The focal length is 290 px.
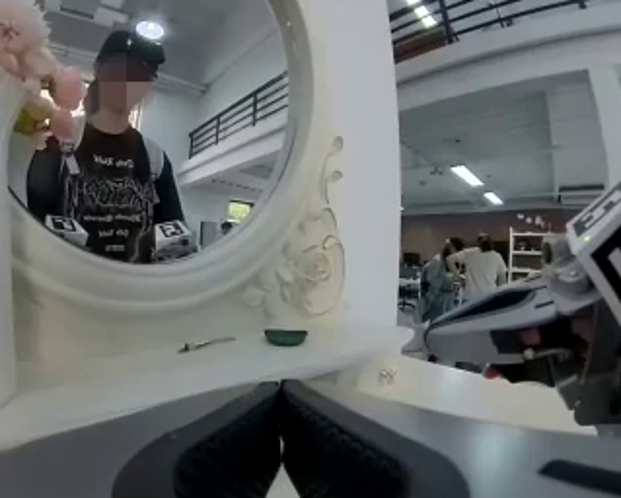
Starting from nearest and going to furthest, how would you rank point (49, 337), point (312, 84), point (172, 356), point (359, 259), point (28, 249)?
point (28, 249)
point (49, 337)
point (172, 356)
point (312, 84)
point (359, 259)

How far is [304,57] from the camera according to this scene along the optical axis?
1.459 ft

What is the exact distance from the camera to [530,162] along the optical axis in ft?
11.779

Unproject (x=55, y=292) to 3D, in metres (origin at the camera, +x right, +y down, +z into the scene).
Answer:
(-0.228, 0.041, 0.206)

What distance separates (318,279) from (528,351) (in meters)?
0.319

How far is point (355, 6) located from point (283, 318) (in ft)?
2.409

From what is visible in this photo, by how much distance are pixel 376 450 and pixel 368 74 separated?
0.739 metres

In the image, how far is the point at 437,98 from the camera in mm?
2447

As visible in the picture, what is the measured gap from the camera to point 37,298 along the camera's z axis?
7.77 inches

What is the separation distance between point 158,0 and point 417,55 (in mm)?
3157

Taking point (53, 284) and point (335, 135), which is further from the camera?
point (335, 135)

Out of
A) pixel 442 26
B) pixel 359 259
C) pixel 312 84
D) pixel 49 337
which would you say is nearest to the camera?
pixel 49 337

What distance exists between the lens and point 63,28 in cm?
21.3

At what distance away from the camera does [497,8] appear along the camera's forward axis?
87.11 inches

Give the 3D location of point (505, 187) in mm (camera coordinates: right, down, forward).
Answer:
(3296, -1017, 4483)

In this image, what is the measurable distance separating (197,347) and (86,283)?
0.469 ft

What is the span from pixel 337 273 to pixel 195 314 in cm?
25.5

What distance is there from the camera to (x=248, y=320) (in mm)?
381

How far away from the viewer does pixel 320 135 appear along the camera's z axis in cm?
45.7

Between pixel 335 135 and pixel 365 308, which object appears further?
pixel 365 308

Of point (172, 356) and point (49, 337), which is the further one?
point (172, 356)

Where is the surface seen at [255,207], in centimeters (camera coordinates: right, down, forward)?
(-7.7, -6.0, 40.6)

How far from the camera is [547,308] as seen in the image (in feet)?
0.561
